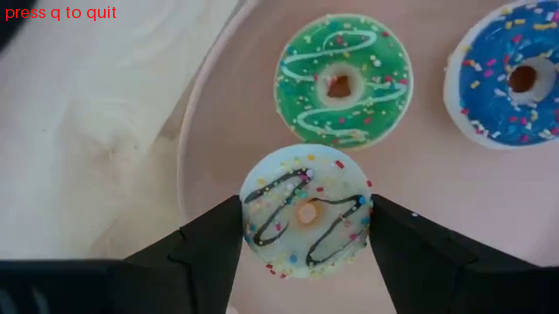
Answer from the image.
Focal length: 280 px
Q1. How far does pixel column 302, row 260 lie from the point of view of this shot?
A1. 9.8 cm or so.

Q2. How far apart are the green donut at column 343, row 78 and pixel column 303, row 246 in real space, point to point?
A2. Estimated: 5.9 cm.

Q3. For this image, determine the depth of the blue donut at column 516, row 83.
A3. That's 9.3 cm.

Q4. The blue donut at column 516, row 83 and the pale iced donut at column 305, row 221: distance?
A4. Approximately 8.4 cm.

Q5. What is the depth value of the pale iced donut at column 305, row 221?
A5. I'd say 9.7 cm.

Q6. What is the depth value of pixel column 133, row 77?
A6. I'd estimate 12.5 cm.

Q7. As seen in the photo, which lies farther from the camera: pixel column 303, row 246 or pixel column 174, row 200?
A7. The farther one is pixel column 174, row 200.

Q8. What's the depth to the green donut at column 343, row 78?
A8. Maybe 9.7 cm.

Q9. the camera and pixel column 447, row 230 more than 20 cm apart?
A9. no

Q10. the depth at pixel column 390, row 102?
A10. Roughly 9.5 cm from the viewpoint.

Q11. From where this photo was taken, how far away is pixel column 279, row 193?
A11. Estimated at 9.5 cm.

